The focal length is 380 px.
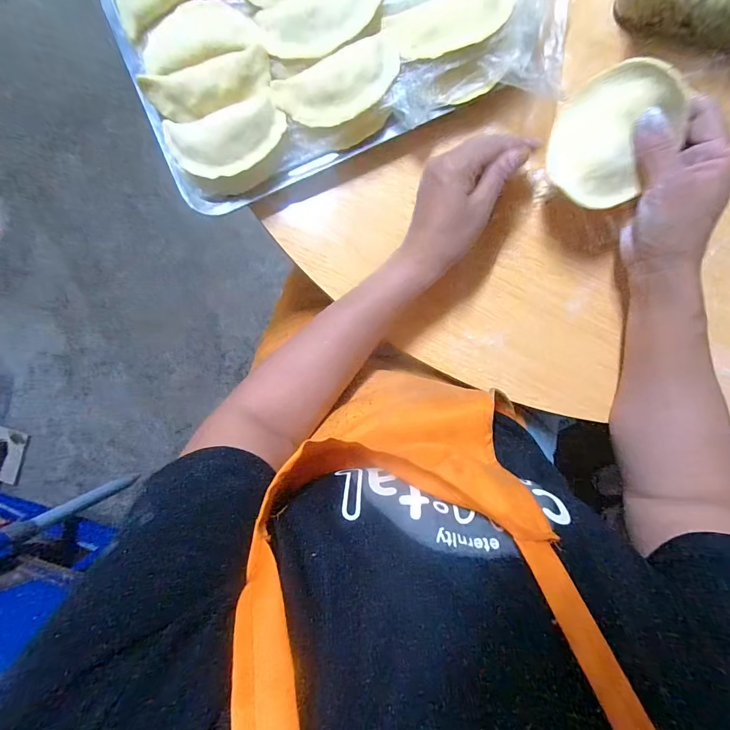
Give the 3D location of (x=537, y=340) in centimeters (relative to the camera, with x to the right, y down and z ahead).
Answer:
(17.1, -2.4, 37.4)

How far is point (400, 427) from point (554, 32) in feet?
1.206

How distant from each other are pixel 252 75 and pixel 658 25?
1.177ft

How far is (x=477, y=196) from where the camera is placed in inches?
11.82

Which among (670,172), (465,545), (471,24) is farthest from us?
(471,24)

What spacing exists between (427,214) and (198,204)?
225mm

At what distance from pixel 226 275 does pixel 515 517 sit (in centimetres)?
113.5

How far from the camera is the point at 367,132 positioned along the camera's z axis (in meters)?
0.342

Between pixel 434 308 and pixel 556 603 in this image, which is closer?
pixel 556 603

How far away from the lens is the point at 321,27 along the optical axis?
1.055 feet

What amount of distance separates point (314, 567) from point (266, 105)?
362mm

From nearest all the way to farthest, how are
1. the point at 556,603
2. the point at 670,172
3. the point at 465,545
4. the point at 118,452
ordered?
the point at 556,603
the point at 465,545
the point at 670,172
the point at 118,452

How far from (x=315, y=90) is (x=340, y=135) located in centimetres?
3.9

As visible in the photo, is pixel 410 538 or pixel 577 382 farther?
pixel 577 382

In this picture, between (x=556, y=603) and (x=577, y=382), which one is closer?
(x=556, y=603)

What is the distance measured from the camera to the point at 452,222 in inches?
11.92

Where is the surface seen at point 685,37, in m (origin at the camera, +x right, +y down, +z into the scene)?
(0.283, -0.289, 0.333)

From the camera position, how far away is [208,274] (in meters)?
1.169

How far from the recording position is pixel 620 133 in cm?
28.5

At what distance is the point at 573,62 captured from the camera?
1.202 feet

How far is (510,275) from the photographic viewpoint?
373mm

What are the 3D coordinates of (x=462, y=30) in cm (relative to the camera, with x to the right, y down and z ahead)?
(8.2, -28.0, 31.6)

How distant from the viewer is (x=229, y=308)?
1.190 meters
